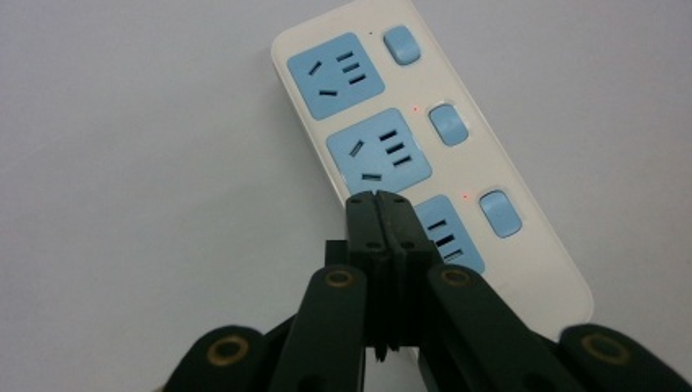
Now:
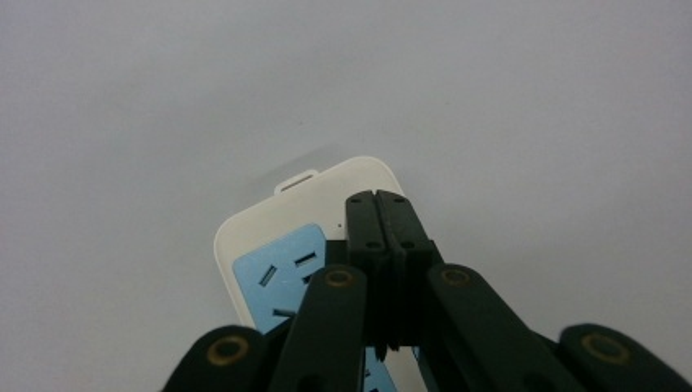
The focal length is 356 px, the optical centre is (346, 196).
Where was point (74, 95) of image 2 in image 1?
out of view
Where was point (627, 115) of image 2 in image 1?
out of view
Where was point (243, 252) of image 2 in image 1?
[295, 53]
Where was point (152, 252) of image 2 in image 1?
[207, 89]
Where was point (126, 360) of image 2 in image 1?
[183, 171]
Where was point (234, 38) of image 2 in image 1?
out of view
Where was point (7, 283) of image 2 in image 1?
[81, 115]
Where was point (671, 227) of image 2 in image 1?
[624, 67]
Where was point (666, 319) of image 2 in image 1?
[624, 131]
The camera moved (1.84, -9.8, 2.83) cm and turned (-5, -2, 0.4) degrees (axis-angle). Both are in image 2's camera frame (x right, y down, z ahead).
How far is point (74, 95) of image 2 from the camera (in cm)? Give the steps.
In image 1: out of view, so can't triangulate
Estimated depth ≈ 17.2 cm
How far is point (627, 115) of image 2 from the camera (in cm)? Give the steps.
In image 1: out of view, so can't triangulate
Estimated depth ≈ 15.3 cm
